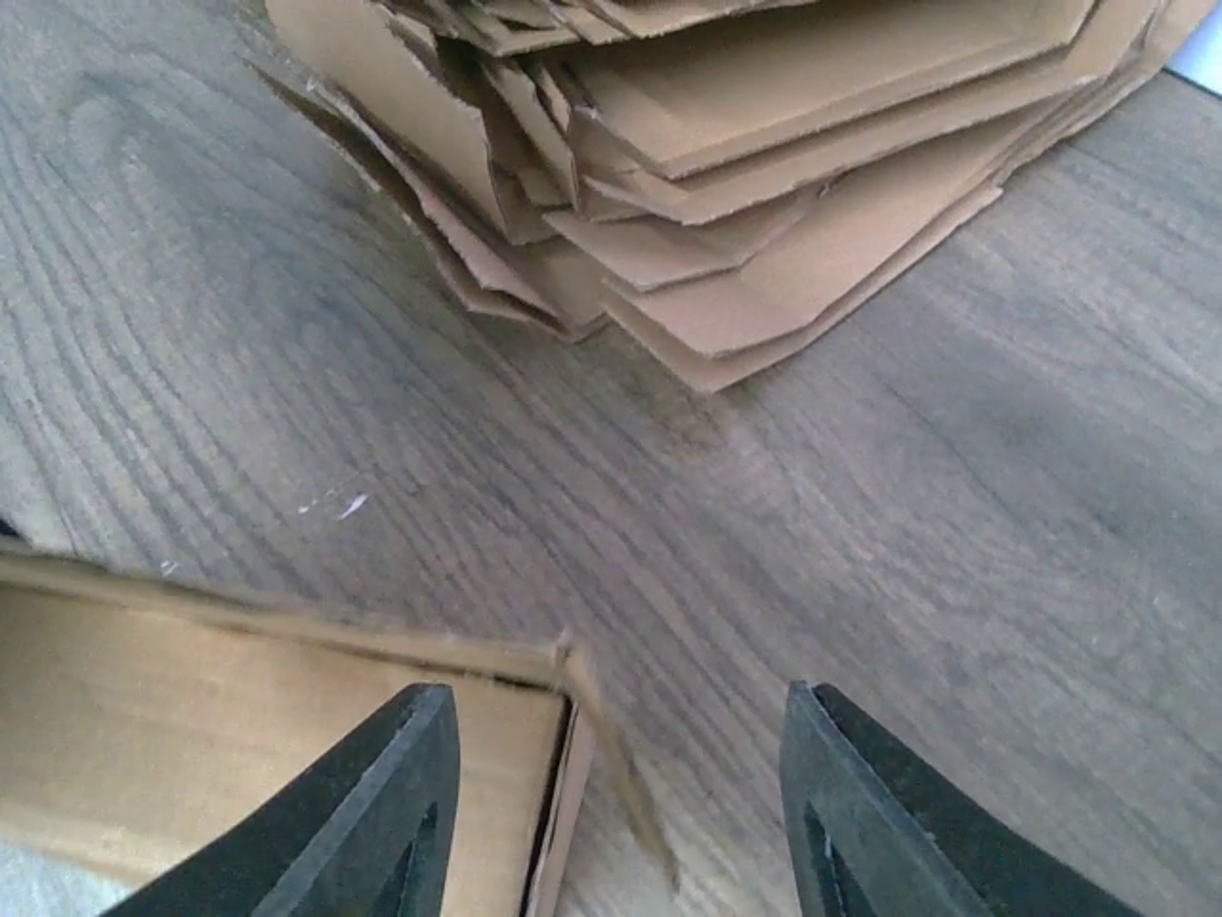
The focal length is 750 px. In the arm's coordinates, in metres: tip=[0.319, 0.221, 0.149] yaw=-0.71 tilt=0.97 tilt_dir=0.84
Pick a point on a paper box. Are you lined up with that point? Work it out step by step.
Paper box: at (163, 705)
Where the gripper would land if it went straight down: (606, 820)
Gap right in the picture ≈ -0.081 m
Gap up in the picture ≈ 0.010 m
Picture right, in the arm's axes = (cos(yaw), sin(yaw)) = (cos(-0.71), sin(-0.71)) = (0.758, -0.652)
Picture up, in the arm's axes = (-sin(yaw), cos(yaw)) = (0.652, 0.758)
Move = gap right × picture right + gap up × picture up = -0.081 × (0.758, -0.652) + 0.010 × (0.652, 0.758) = (-0.055, 0.060) m
Goal = tip + move = (0.319, 0.221) + (-0.055, 0.060) = (0.264, 0.281) m
Distance to move = √((-0.055)² + 0.060²) = 0.081 m
Lined up (within 0.02 m)? 0.081 ≥ 0.02, so no
